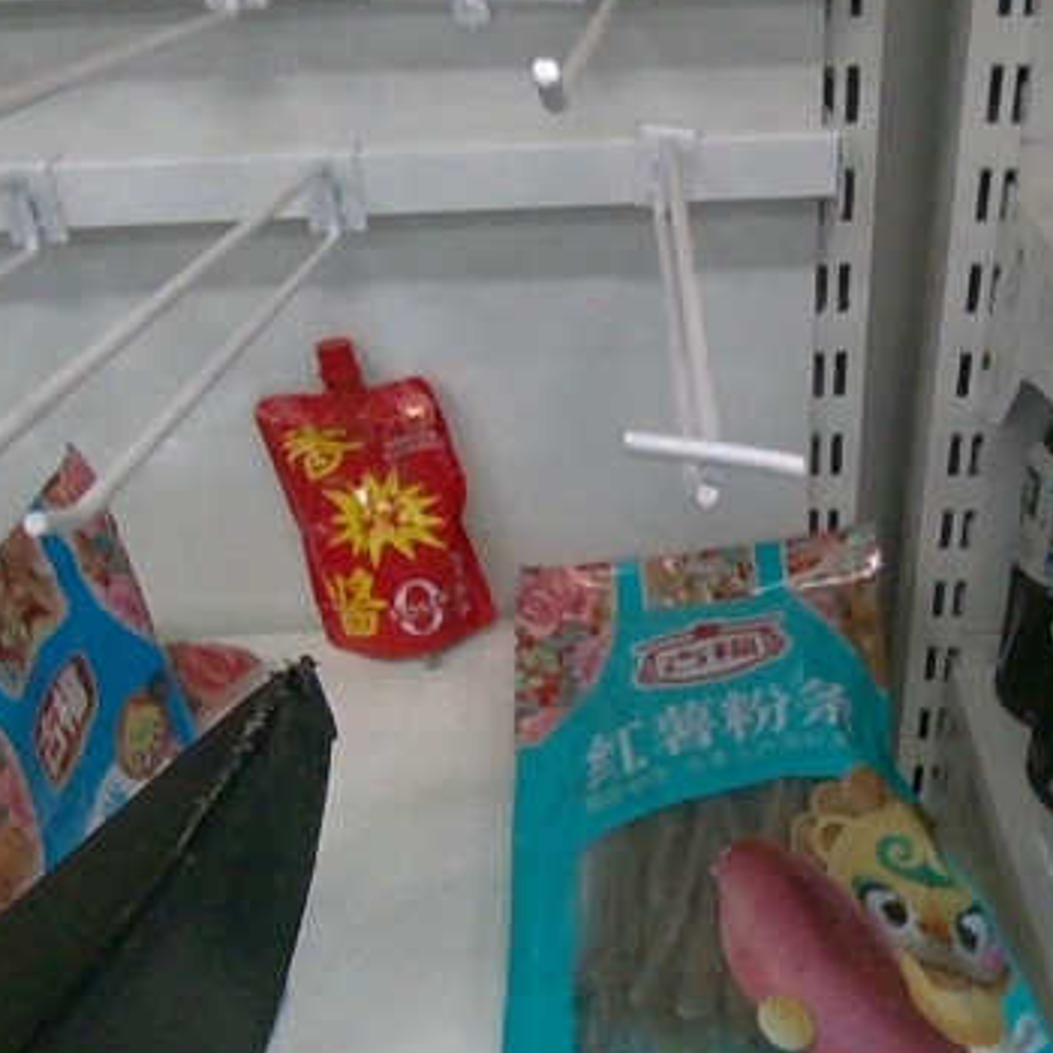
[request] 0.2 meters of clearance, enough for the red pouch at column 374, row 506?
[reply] yes
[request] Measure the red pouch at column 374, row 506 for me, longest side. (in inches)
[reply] 7.0 inches
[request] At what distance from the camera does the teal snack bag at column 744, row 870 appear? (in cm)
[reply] 46.4 centimeters
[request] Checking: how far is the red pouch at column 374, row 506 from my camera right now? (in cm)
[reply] 61.9 centimeters
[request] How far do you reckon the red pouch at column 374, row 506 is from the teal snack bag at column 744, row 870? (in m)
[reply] 0.276 meters
